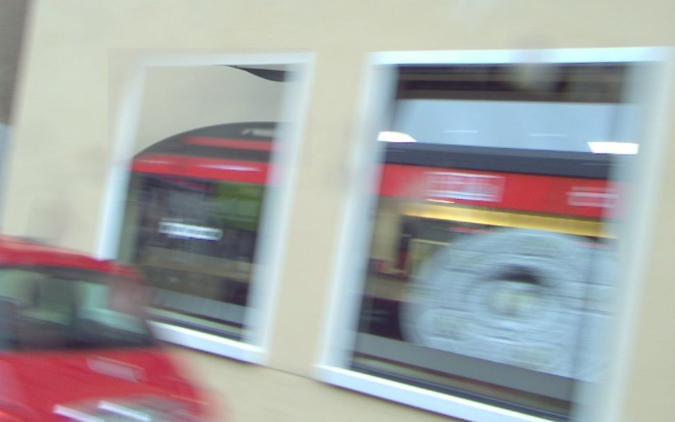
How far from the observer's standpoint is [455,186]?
17.4 feet

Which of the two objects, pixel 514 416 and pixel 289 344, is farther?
pixel 289 344

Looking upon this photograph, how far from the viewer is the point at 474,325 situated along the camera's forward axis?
5069 mm

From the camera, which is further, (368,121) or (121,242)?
(121,242)

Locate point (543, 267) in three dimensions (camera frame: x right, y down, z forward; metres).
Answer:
(1.44, 0.39, 4.96)

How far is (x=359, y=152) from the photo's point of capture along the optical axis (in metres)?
5.67

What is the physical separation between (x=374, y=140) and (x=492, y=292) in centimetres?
150

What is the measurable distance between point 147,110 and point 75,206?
4.03ft

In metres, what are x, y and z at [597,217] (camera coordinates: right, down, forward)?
(1.77, 0.05, 4.85)

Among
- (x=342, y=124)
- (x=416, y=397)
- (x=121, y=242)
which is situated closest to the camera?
(x=416, y=397)

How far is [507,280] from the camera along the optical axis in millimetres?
5019

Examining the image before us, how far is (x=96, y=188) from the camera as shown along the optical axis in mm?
7036

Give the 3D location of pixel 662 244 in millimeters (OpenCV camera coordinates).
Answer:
(2095, 220, 4609)

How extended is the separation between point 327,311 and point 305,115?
1.60 m

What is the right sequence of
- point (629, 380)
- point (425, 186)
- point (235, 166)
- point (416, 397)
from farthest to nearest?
point (235, 166)
point (425, 186)
point (416, 397)
point (629, 380)

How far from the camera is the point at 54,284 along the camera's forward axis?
2.89 meters

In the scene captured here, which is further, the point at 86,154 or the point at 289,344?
the point at 86,154

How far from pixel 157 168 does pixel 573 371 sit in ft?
13.7

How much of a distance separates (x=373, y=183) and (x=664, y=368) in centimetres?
243

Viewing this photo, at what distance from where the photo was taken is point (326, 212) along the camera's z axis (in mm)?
5745

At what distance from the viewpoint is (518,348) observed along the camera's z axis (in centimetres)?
495

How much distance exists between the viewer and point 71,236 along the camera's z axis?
709 cm

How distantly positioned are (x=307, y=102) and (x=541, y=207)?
2138 mm
